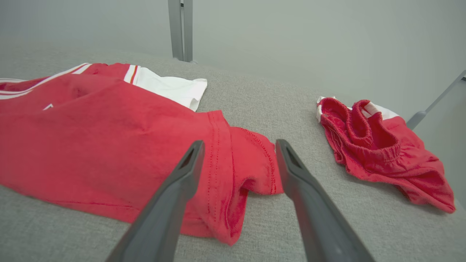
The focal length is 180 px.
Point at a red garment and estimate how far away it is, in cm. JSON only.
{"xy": [93, 149], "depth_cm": 15.4}
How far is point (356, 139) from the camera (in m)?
0.226
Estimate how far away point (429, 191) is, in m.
0.197
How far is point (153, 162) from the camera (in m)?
0.145
